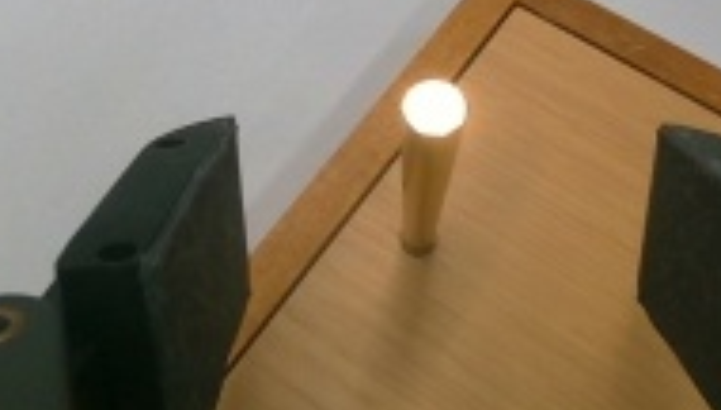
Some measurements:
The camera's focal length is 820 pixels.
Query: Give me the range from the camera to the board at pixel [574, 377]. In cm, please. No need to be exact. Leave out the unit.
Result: 12
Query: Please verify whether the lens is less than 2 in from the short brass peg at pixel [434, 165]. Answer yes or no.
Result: no
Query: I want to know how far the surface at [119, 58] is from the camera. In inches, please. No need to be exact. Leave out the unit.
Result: 7
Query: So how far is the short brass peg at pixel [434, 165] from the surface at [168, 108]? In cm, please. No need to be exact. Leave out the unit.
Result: 8
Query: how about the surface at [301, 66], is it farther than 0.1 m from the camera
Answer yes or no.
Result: yes
